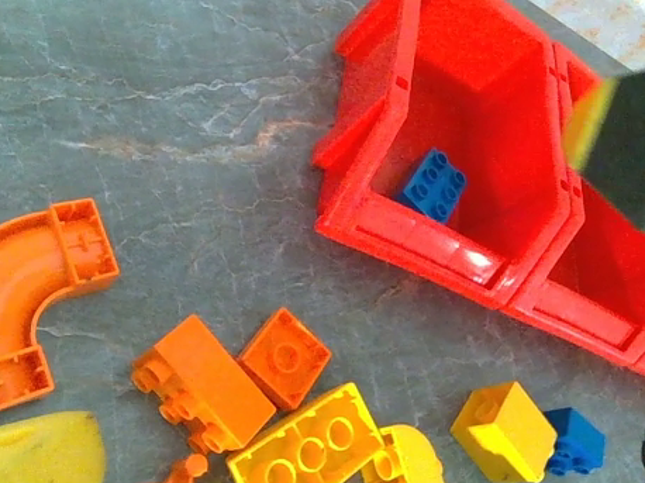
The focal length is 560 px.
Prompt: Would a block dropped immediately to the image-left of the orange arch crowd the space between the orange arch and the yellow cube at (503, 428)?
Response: No.

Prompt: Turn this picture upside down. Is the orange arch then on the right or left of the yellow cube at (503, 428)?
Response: Right.

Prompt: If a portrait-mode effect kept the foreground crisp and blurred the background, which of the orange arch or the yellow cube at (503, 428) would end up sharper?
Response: The orange arch.

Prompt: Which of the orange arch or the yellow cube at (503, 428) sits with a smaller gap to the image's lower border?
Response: The yellow cube.

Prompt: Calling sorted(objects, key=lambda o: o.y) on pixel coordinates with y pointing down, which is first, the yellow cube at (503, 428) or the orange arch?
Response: The orange arch.

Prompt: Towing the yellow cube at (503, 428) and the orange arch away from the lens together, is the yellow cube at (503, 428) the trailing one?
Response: No.

